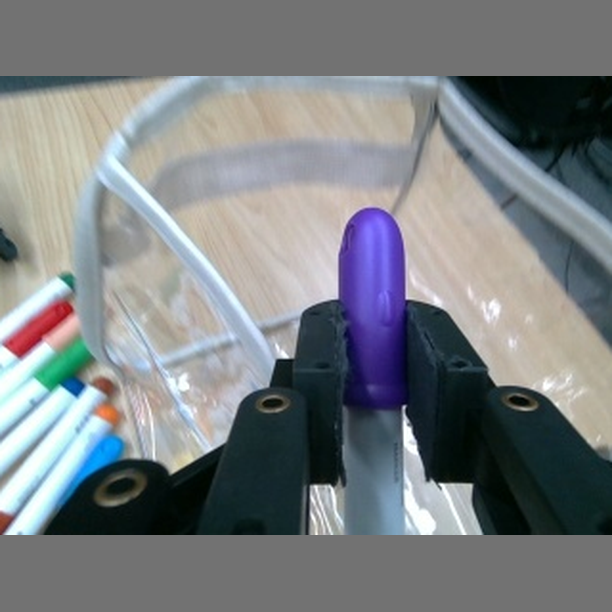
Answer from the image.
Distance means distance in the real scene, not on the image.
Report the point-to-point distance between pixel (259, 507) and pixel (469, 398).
about 4.2 centimetres

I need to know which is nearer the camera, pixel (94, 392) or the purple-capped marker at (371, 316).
the purple-capped marker at (371, 316)

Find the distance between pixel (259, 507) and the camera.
about 4.9 centimetres

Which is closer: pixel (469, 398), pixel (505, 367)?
pixel (469, 398)

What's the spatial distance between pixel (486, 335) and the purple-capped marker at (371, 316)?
about 30.0 centimetres

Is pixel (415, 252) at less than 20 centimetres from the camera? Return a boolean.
false

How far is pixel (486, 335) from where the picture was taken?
about 35.7 centimetres

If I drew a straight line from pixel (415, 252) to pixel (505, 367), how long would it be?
about 13.1 centimetres

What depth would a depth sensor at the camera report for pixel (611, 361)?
about 36.0 centimetres

